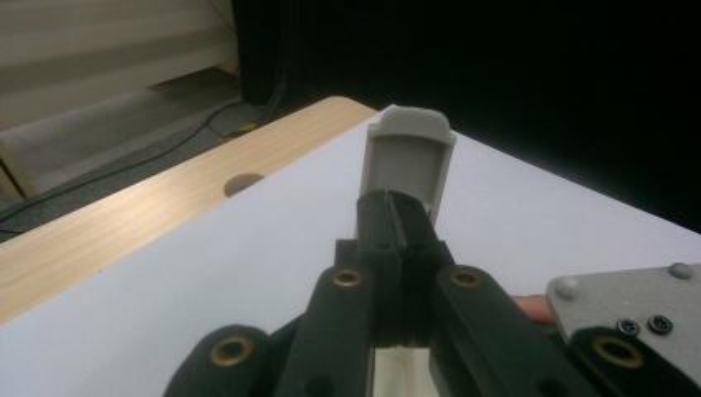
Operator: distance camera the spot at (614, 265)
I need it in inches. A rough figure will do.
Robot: 13 inches
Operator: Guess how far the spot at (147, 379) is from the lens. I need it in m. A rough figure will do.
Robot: 0.21 meters
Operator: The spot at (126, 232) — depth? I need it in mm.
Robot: 320 millimeters
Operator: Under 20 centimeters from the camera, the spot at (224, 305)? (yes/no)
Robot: no
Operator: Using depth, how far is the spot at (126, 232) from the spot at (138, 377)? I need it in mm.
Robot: 152 millimeters
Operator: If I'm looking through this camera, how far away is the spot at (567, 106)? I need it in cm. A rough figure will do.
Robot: 65 centimeters
